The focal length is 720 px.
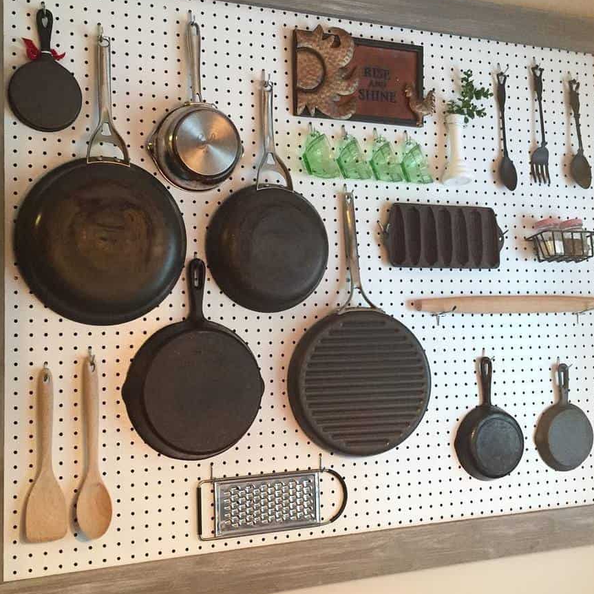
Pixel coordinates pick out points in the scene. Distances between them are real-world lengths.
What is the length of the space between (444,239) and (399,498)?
1.84 ft

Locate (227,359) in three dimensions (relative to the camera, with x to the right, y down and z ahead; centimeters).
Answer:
(-13, 12, 137)

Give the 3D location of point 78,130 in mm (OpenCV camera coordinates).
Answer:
(-401, -306, 1325)

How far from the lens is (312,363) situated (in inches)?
56.5

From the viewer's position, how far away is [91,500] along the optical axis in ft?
4.18

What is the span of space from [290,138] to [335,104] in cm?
13

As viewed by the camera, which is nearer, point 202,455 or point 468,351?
point 202,455

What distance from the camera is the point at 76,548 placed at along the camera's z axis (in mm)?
1275

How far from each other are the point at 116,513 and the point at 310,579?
0.40 m

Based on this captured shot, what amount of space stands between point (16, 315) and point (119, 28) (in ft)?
1.88

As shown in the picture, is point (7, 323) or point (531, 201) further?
point (531, 201)

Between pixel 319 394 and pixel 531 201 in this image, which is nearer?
pixel 319 394

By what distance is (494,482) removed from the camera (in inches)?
63.1

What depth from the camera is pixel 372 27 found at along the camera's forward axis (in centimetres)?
157

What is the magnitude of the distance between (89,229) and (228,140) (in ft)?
1.05

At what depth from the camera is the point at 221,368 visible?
1.36 m

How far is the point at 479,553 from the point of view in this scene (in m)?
1.56

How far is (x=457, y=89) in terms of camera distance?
64.8 inches

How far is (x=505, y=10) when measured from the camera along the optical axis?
5.53 feet

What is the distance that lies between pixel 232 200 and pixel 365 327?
1.22 feet

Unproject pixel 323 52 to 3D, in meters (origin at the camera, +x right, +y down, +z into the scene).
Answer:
(0.05, -0.51, 1.51)
